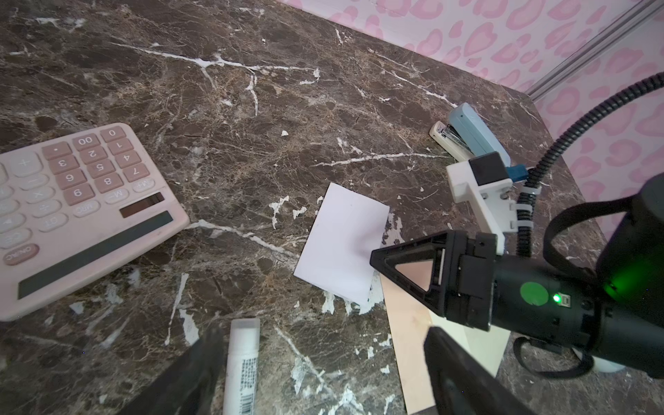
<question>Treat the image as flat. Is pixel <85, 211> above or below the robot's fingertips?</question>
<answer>above</answer>
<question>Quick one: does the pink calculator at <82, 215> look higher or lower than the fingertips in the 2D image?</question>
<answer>higher</answer>
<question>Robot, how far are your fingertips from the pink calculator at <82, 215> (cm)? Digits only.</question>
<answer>22.1</answer>
